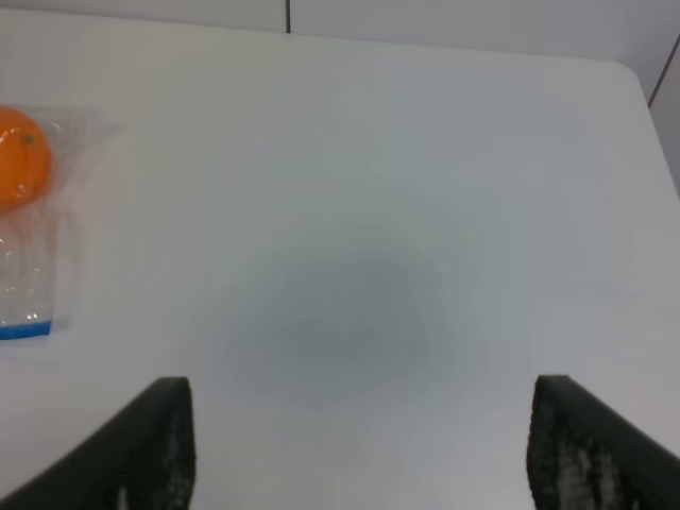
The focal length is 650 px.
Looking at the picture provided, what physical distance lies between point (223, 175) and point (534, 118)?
301 mm

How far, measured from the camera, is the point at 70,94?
60.7 centimetres

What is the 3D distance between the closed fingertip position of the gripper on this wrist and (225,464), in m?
0.289

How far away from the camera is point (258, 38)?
689 millimetres

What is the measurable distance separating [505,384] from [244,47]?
44.2cm

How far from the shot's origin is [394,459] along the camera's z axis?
1.286 ft

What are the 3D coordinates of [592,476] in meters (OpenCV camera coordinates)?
(0.036, 0.032, 0.095)

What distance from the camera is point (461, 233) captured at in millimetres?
518

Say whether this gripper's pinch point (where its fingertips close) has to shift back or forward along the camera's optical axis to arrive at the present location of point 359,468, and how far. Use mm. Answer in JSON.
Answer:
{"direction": "forward", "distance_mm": 267}

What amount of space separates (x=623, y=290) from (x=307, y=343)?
0.241 meters

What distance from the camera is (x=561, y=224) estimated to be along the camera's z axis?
1.740 feet

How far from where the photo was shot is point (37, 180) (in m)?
0.495

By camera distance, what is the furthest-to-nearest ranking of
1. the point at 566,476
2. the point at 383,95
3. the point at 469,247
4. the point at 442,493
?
the point at 383,95
the point at 469,247
the point at 442,493
the point at 566,476

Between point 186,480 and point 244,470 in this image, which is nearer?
point 186,480

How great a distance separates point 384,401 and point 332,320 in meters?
0.071

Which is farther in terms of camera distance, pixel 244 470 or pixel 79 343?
pixel 79 343

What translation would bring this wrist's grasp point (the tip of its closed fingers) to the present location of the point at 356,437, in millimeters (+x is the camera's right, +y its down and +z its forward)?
(6, 82, 280)

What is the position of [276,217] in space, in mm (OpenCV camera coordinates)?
(-53, -31, 519)

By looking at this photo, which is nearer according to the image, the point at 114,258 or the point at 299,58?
the point at 114,258

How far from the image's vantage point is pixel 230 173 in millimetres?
549

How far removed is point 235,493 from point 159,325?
5.14 inches

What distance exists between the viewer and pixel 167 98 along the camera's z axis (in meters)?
0.612

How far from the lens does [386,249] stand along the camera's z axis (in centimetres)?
50.2

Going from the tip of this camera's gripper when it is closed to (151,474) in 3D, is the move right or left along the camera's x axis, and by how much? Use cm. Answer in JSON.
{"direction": "left", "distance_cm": 3.1}

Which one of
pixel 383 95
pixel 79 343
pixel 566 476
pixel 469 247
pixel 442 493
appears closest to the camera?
pixel 566 476

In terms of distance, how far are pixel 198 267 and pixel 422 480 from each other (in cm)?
22.0

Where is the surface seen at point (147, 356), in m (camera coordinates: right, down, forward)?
(-0.129, 0.066, 0.429)
